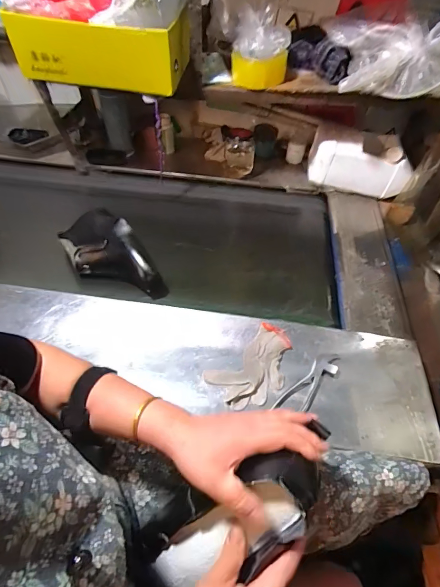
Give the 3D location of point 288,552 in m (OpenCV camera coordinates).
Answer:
(0.066, 0.250, 0.350)

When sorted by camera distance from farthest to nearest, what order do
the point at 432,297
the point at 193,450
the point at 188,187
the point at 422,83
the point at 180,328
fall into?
the point at 188,187
the point at 432,297
the point at 422,83
the point at 180,328
the point at 193,450

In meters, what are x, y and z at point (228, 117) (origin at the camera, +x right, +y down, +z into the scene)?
(0.025, -0.527, 1.089)

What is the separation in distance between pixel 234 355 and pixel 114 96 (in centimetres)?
75.8

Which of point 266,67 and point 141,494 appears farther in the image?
point 266,67

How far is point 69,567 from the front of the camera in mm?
272

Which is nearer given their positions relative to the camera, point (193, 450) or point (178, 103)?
point (193, 450)

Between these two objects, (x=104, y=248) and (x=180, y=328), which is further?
(x=104, y=248)

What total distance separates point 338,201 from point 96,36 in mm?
680

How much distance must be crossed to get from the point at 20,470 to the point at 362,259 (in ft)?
2.582

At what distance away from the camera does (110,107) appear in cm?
96.9

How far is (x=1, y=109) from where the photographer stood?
3.617 ft

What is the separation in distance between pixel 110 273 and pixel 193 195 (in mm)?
356

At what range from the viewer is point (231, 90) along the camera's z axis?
0.824 metres

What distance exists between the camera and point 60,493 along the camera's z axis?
283mm

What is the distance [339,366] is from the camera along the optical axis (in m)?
0.652

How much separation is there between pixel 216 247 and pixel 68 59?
1.593ft

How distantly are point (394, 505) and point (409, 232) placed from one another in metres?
0.726

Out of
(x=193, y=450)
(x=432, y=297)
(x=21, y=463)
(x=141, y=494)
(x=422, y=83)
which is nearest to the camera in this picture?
(x=21, y=463)

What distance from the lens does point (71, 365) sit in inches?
17.11

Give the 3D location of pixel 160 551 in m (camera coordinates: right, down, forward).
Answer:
(-0.067, 0.290, 0.408)

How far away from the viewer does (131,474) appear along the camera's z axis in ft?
1.557

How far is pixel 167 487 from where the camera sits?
18.45 inches
